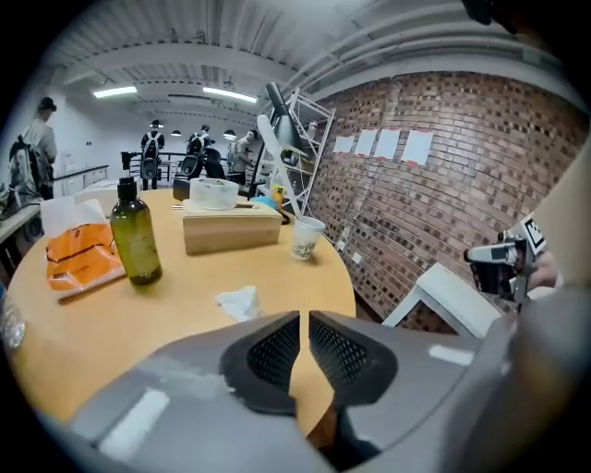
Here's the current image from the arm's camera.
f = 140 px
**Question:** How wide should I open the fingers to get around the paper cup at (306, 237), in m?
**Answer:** 0.062

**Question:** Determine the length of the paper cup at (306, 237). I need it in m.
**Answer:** 0.110

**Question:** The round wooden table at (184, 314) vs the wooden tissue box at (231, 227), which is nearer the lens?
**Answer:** round wooden table

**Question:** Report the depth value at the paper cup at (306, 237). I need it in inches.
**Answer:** 12.7

